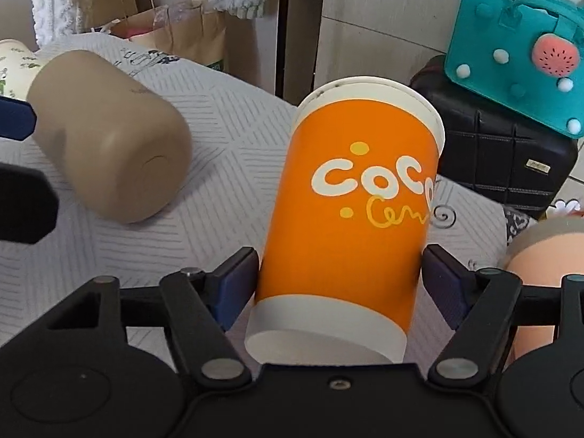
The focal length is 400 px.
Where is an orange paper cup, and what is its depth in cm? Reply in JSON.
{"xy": [355, 209], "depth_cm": 13.6}
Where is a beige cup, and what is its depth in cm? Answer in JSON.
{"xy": [115, 135], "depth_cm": 17.7}
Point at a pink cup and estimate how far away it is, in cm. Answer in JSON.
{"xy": [563, 262], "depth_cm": 16.9}
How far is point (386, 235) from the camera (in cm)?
13.4
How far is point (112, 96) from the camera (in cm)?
18.7
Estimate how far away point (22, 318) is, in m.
0.153
